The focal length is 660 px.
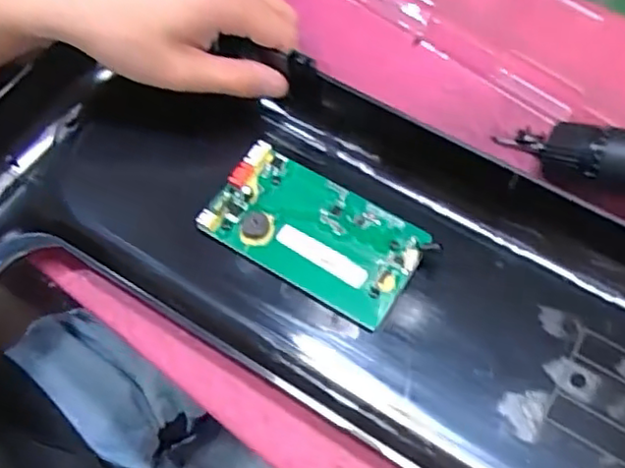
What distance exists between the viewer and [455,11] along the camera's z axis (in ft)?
1.320

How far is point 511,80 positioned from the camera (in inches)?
15.29

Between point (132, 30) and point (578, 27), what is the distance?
0.865 feet

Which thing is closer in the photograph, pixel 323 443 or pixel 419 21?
pixel 323 443

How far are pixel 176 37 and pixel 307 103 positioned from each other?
0.079 m

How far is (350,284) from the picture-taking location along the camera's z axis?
327 millimetres

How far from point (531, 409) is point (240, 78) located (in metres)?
0.220

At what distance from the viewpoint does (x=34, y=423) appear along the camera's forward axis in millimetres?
460

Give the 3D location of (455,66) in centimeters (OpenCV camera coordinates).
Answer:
(8.6, -10.1, 39.9)

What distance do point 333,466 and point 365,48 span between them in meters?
0.252

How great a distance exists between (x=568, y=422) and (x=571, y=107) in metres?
0.176

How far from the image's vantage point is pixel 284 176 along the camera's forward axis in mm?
359

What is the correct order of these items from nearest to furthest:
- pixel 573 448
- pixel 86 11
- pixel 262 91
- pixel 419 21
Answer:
pixel 573 448 < pixel 86 11 < pixel 262 91 < pixel 419 21

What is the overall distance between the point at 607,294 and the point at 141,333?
23.1 cm

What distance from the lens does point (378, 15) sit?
41.9cm

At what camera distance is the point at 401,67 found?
409 mm

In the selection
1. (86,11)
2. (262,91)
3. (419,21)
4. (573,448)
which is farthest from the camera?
(419,21)

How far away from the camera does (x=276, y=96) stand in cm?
36.8

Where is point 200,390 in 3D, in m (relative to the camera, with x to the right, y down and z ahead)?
(-0.053, 0.075, 0.315)

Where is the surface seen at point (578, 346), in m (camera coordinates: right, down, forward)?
(0.127, 0.054, 0.315)

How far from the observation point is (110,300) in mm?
334

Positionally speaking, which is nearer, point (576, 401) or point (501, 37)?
point (576, 401)

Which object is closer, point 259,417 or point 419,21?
point 259,417
